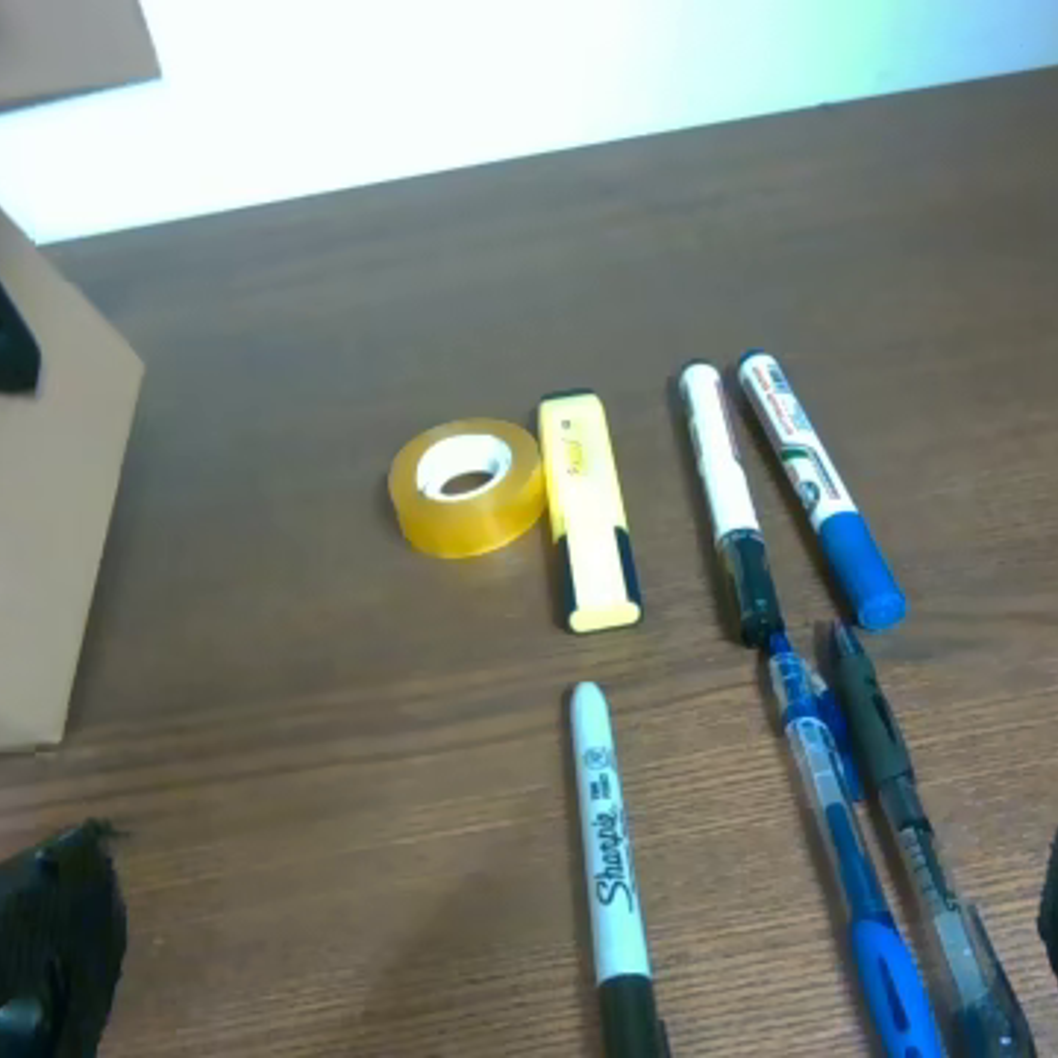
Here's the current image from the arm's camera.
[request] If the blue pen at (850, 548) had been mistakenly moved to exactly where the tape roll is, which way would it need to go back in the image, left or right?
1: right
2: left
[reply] 1
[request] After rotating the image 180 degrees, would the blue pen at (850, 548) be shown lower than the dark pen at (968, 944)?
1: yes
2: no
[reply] 1
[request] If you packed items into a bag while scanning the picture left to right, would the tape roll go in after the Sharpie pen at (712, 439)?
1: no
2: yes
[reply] 1
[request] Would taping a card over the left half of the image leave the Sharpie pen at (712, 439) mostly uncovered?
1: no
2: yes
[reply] 2
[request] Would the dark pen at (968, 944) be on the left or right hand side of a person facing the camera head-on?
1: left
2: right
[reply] 1
